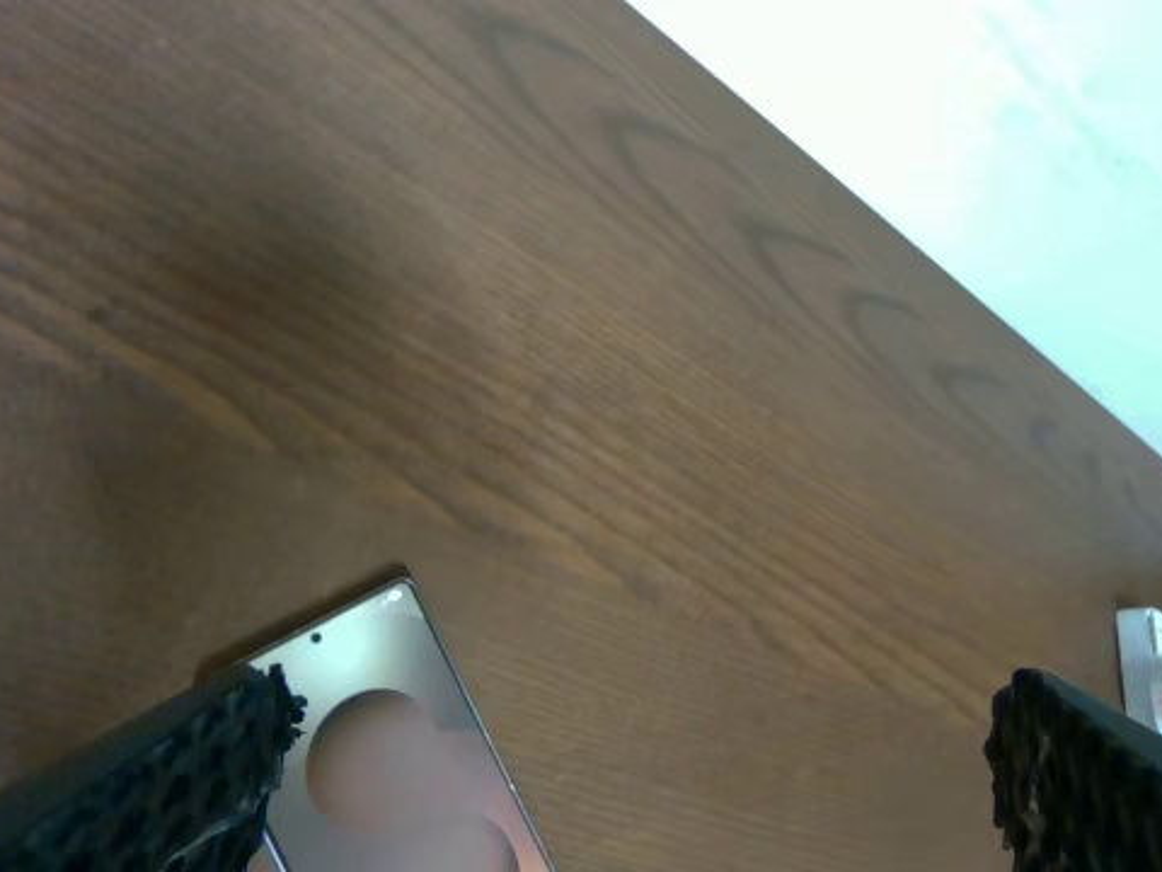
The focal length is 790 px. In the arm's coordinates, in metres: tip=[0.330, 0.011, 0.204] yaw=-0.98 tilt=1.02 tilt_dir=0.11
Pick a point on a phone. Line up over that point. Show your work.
Phone: at (398, 800)
Going straight down, the gripper lands at: (235, 742)
Offset right in the image ≈ 0.053 m
Offset up in the image ≈ -0.016 m
Image right, in the arm's axes = (cos(yaw), sin(yaw)) = (cos(-0.98), sin(-0.98)) = (0.557, -0.830)
Image up, in the arm's axes = (-sin(yaw), cos(yaw)) = (0.830, 0.557)
Move = offset right * image right + offset up * image up = 0.053 * (0.557, -0.830) + (-0.016) * (0.830, 0.557) = (0.016, -0.053) m
New position = tip + move = (0.330, 0.011) + (0.016, -0.053) = (0.346, -0.042) m
Distance to move = sqrt(0.016^2 + (-0.053)^2) = 0.055 m
Already lined up (within 0.02 m)? 0.055 >= 0.02, so no
